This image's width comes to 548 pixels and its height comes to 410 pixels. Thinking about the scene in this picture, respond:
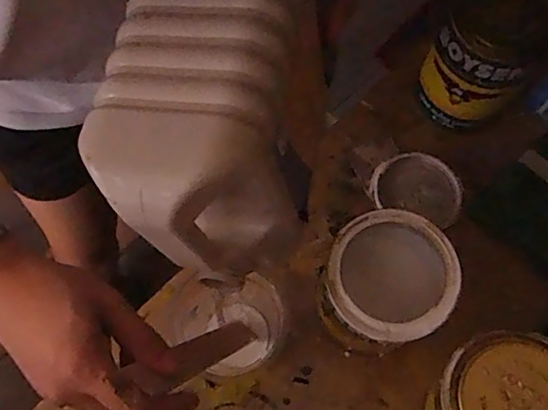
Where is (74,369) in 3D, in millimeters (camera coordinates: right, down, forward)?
(-112, 92, 300)

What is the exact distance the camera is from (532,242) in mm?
501

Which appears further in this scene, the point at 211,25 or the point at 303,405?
the point at 303,405

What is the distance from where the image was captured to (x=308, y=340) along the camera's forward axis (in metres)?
0.521

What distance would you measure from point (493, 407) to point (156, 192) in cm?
28.2

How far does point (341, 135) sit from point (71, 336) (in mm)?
388

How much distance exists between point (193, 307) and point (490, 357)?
278mm

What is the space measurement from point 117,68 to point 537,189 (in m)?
0.383

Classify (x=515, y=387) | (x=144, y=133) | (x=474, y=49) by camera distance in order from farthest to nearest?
(x=474, y=49) → (x=515, y=387) → (x=144, y=133)

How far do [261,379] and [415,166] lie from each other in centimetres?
27.4

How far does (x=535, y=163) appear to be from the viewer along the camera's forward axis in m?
0.491

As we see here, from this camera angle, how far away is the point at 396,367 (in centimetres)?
50.7

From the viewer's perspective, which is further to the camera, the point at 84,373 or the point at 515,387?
the point at 515,387

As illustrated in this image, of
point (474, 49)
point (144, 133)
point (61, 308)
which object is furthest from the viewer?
point (474, 49)

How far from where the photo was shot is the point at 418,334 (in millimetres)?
401

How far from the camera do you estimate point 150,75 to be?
0.295 m

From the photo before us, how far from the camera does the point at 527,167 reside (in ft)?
1.619

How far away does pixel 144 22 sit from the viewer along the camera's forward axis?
1.011 feet

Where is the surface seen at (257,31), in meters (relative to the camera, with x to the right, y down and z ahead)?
(-0.009, -0.093, 0.291)

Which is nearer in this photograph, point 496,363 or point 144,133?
point 144,133

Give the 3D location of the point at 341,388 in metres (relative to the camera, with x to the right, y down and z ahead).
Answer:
(0.065, 0.175, 0.506)

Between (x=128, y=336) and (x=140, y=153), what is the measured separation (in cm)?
12.5

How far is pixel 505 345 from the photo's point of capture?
1.282 feet
